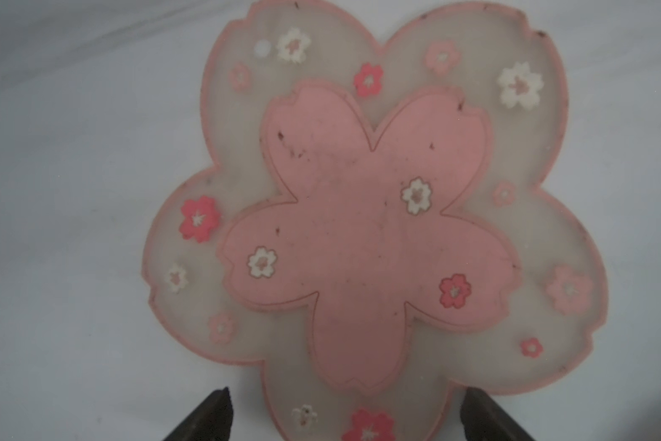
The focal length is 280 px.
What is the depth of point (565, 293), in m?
0.094
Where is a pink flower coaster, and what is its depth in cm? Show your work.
Pixel: (366, 227)
Edges: (143, 275), (544, 192)
Size in pixels = sqrt((544 - 143)**2 + (275 - 192)**2) = 409 px
Actual size ~ 14.3 cm
Distance = focal length * actual size / size in pixels = 280 * 14.3 / 409 = 9.8 cm
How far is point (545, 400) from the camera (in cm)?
9.6
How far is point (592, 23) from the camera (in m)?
0.091
